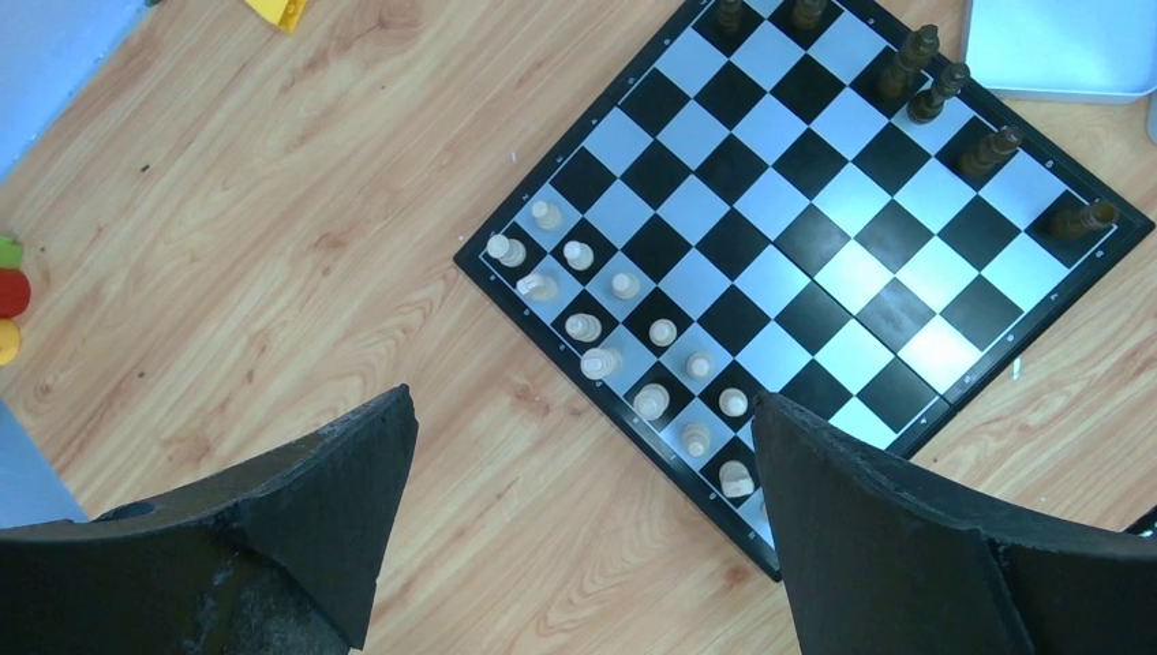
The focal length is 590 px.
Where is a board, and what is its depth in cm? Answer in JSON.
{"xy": [861, 273], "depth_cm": 33.7}
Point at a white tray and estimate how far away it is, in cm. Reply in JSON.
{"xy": [1049, 48], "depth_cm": 33.5}
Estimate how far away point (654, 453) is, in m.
0.358
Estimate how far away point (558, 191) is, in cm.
37.1
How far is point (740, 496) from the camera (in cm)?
34.5
